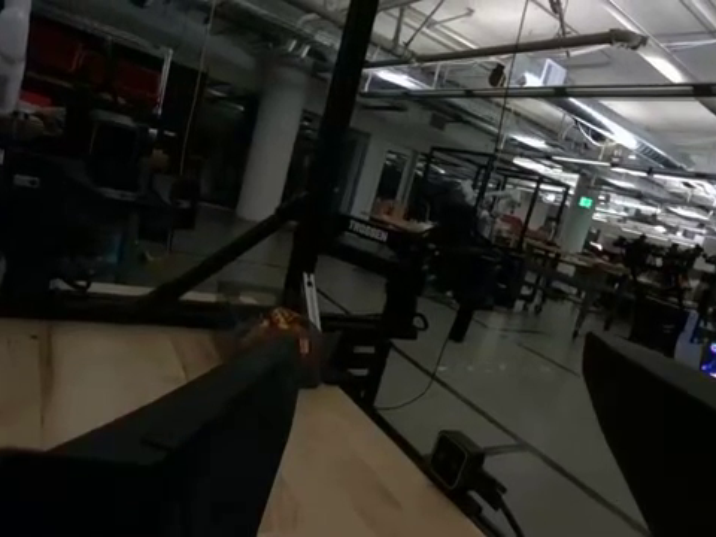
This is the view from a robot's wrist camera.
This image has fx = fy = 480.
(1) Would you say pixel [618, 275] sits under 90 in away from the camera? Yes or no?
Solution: no
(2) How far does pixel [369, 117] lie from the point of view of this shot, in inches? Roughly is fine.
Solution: 188 in
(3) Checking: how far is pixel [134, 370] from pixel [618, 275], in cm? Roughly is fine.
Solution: 454 cm
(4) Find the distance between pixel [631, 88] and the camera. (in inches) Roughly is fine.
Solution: 162 in
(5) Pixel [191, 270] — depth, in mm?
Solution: 767 mm
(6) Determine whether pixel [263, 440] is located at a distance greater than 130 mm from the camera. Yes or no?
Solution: no
